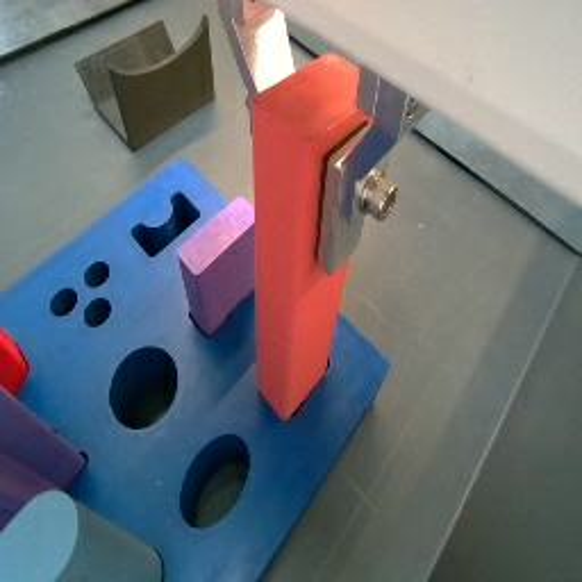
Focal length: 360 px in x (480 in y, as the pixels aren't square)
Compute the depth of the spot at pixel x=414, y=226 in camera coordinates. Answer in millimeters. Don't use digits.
three hundred sixty-seven millimetres
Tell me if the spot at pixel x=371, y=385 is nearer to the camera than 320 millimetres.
yes
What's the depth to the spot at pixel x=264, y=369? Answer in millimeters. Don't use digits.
two hundred two millimetres
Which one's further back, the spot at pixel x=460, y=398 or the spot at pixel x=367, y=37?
the spot at pixel x=460, y=398
